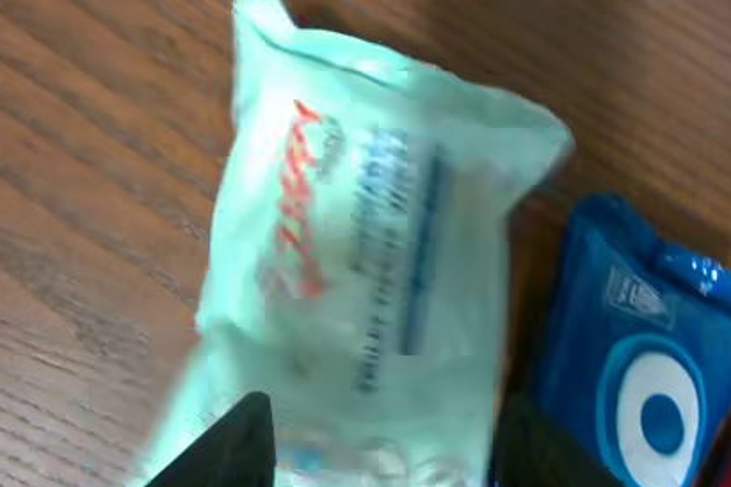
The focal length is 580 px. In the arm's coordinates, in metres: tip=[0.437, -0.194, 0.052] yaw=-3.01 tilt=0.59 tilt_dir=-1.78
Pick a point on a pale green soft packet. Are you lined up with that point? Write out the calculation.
Pale green soft packet: at (353, 308)
Where the gripper would land: (349, 393)
Error right in the picture ~ 0.000 m
Error up in the picture ~ 0.018 m
Picture right, in the arm's axes = (cos(yaw), sin(yaw)) = (cos(-3.01), sin(-3.01)) = (-0.991, -0.131)
Picture up, in the arm's axes = (-sin(yaw), cos(yaw)) = (0.131, -0.991)
Move = error right * picture right + error up * picture up = 0.000 * (-0.991, -0.131) + 0.018 * (0.131, -0.991) = (0.002, -0.018) m
Goal = tip + move = (0.437, -0.194) + (0.002, -0.018) = (0.439, -0.212) m
Distance to move = sqrt(0.002**2 + (-0.018)**2) = 0.018 m
Lined up (within 0.02 m)? 0.018 < 0.02, so yes
